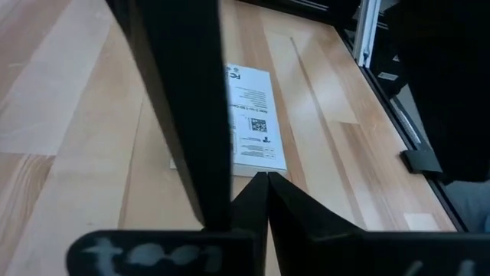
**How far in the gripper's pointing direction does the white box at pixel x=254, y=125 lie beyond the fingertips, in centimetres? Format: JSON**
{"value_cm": 10.0}

